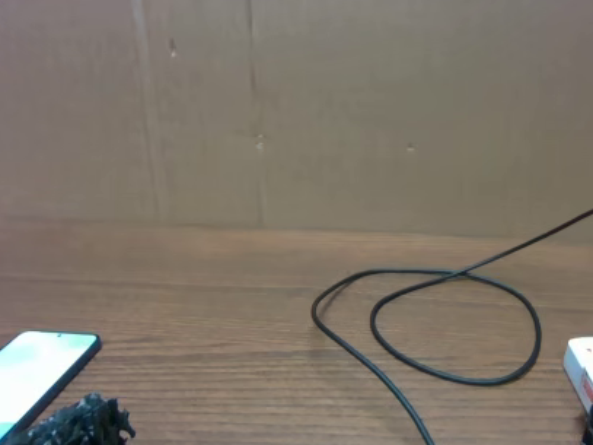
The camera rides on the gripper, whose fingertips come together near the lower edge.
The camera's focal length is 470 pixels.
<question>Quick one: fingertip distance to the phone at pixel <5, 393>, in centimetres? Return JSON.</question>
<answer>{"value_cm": 36.7}</answer>
